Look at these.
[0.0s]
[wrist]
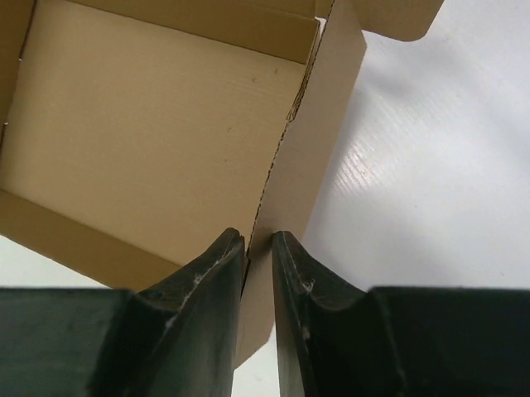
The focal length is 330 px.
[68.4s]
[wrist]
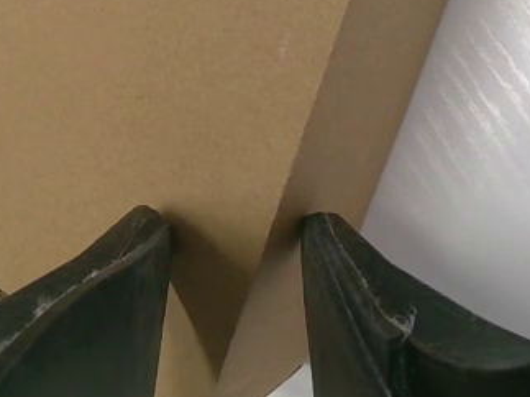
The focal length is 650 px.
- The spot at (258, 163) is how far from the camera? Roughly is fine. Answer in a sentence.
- In this image, the depth of the spot at (258, 163) is roughly 14 cm.
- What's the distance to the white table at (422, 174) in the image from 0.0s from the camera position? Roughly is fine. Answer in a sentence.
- Seen from the camera, the white table at (422, 174) in the image from 0.0s lies at a depth of 22 cm.
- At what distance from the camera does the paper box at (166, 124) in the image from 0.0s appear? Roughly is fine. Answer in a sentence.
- The range from the camera to the paper box at (166, 124) in the image from 0.0s is 26 cm.
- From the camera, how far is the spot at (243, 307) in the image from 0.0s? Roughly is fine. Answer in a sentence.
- From the lens, the spot at (243, 307) in the image from 0.0s is about 13 cm away.
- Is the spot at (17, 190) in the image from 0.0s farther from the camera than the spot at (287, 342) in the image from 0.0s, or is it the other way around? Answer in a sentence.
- Between the spot at (17, 190) in the image from 0.0s and the spot at (287, 342) in the image from 0.0s, the more distant from the lens is the spot at (17, 190) in the image from 0.0s.
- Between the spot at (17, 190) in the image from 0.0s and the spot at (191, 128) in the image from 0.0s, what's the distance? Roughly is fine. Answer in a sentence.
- Measured point to point, the spot at (17, 190) in the image from 0.0s and the spot at (191, 128) in the image from 0.0s are 18 cm apart.
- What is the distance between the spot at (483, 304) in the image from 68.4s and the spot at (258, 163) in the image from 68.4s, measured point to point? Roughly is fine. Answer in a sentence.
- The estimated distance from the spot at (258, 163) in the image from 68.4s to the spot at (483, 304) in the image from 68.4s is 8 cm.
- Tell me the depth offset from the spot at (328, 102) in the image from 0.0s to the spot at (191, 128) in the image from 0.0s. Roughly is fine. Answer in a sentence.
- Behind the spot at (328, 102) in the image from 0.0s, at a greater camera distance, sits the spot at (191, 128) in the image from 0.0s, by 9 cm.
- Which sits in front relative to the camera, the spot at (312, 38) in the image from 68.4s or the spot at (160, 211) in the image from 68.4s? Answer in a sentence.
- Looking at the spot at (312, 38) in the image from 68.4s and the spot at (160, 211) in the image from 68.4s, the camera sits closer to the spot at (312, 38) in the image from 68.4s.
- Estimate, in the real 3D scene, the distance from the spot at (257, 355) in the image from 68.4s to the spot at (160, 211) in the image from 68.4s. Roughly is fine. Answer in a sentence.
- Going straight from the spot at (257, 355) in the image from 68.4s to the spot at (160, 211) in the image from 68.4s covers 4 cm.
